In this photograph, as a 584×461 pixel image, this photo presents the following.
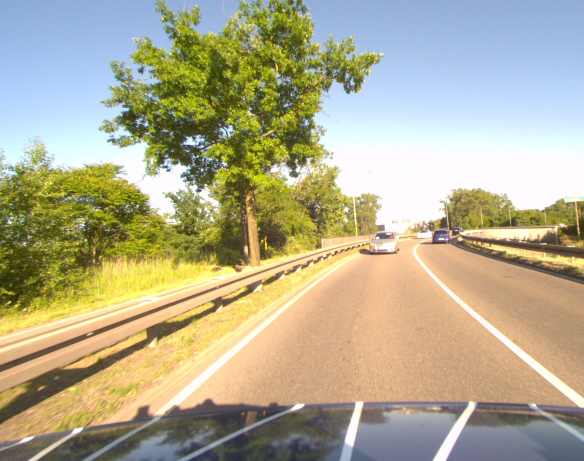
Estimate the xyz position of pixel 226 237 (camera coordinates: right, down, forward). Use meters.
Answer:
(-3.75, 0.43, 22.33)

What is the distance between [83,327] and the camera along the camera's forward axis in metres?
7.82

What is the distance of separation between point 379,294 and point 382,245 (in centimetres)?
1312

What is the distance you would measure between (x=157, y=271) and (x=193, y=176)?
5840mm

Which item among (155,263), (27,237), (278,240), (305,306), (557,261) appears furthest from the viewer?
(278,240)

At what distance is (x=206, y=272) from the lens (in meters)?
15.4

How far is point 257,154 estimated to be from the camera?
10.1 m

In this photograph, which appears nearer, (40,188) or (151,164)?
(151,164)

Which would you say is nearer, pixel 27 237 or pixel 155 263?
pixel 27 237

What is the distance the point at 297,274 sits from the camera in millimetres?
12456

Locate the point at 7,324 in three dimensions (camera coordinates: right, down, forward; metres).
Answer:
(-6.13, 2.12, 8.99)

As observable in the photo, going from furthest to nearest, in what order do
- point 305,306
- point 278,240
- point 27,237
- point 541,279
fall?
point 278,240, point 27,237, point 541,279, point 305,306

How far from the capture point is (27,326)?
886 centimetres

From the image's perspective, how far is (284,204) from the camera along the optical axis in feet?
84.9

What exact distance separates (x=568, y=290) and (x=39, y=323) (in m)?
12.6

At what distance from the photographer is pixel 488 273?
33.8 ft

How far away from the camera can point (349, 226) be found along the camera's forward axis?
3963 centimetres

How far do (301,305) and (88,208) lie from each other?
586 inches

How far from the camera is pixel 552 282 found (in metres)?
8.05

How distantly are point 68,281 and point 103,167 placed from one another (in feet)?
26.0

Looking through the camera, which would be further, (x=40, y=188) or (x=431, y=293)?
(x=40, y=188)

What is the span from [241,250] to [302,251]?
643 cm

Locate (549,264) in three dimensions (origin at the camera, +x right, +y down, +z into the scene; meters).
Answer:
(9.08, 1.20, 10.23)
